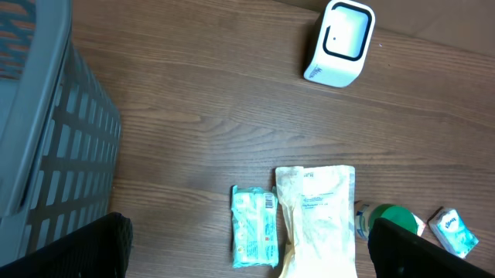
The Euclidean distance from the gripper fingertips to the grey basket at [60, 116] is 17.3 centimeters.
Distance from the claw tips to the teal packet at [255, 201] is estimated at 31.4 centimeters.
